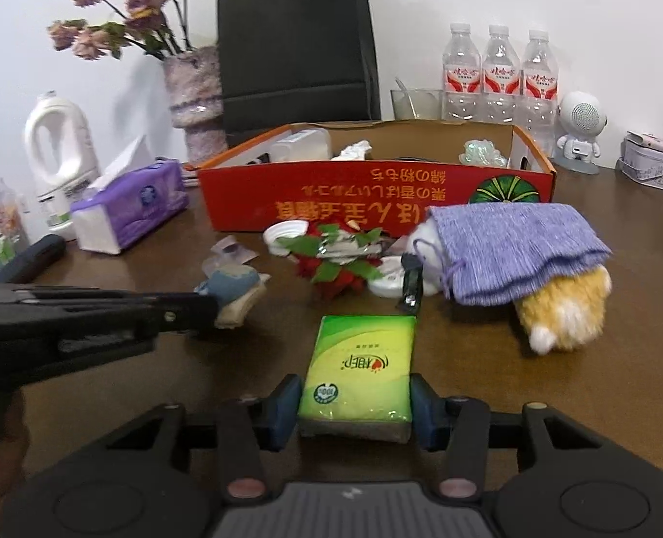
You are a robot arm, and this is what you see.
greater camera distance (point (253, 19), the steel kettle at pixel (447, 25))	can't see any steel kettle
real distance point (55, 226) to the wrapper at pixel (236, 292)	46.0cm
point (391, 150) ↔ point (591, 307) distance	37.1cm
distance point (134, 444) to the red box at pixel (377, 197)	25.1cm
